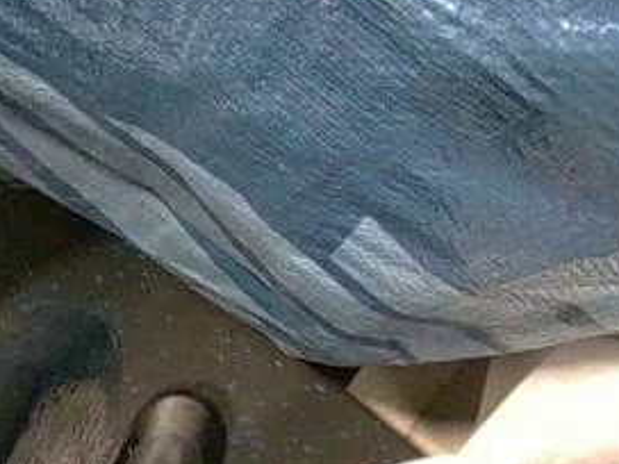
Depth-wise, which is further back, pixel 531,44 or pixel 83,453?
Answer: Pixel 531,44.
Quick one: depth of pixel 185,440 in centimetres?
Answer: Approximately 64.3 centimeters.
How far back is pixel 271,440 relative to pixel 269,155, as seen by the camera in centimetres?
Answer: Approximately 43.9 centimeters.
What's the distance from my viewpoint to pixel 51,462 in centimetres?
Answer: Approximately 7.4 centimeters.
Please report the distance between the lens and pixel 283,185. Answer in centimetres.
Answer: Approximately 26.1 centimeters.
